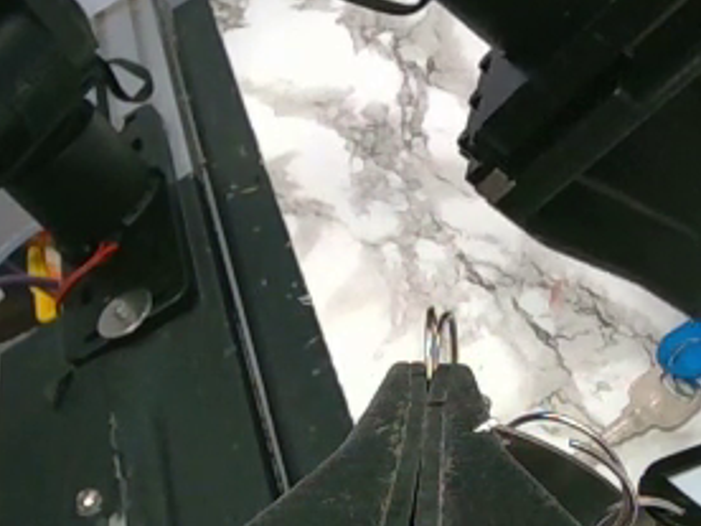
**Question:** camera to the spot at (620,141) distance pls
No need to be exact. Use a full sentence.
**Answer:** Judging by eye, the spot at (620,141) is 9 inches from the camera.

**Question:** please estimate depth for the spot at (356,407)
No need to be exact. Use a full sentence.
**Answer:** Measured from the camera, the spot at (356,407) is 15 inches away.

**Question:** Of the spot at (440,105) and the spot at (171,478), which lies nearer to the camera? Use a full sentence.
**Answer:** Between the spot at (440,105) and the spot at (171,478), the one more in the foreground is the spot at (171,478).

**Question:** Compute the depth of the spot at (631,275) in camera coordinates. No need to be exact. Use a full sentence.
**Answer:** The distance between the lens and the spot at (631,275) is 11 inches.

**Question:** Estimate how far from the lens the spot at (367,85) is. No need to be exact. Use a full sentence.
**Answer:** The spot at (367,85) has a depth from the camera of 21 inches.

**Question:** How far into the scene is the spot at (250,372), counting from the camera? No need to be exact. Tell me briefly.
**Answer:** The camera depth at the spot at (250,372) is 17 inches.

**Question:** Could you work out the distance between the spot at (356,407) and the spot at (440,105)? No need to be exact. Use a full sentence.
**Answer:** The estimated distance from the spot at (440,105) to the spot at (356,407) is 7 inches.

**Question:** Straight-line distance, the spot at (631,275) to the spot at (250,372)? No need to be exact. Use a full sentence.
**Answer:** Between the spot at (631,275) and the spot at (250,372), the distance is 8 inches.

